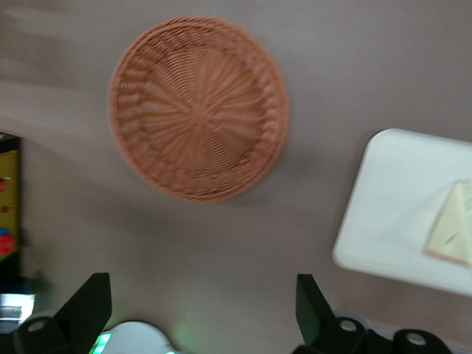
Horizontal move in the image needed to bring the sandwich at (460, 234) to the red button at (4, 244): left.
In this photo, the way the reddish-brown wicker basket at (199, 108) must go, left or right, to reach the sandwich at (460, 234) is right.
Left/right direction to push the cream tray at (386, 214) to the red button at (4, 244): left.
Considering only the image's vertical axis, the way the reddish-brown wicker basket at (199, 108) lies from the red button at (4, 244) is up.
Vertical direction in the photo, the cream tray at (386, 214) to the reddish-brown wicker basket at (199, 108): up.
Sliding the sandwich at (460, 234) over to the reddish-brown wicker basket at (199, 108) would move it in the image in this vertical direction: up.
